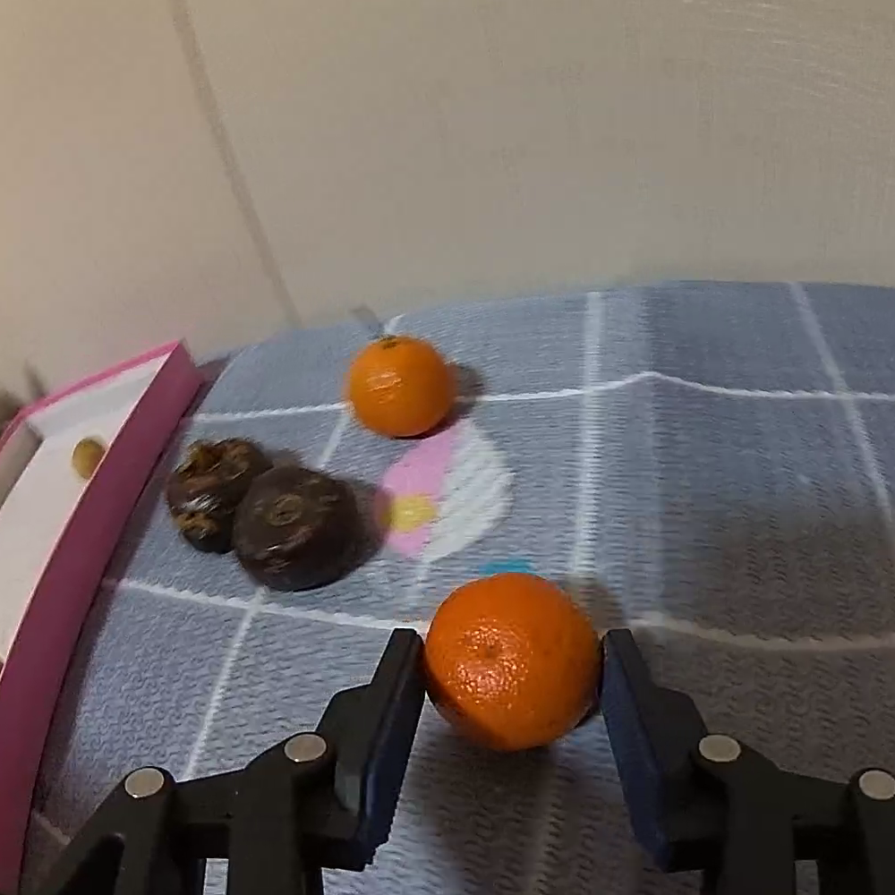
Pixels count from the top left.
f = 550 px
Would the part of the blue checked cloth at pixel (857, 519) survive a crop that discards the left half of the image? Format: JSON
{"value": "yes"}
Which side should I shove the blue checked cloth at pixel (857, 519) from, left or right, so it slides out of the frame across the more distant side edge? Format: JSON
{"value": "right"}
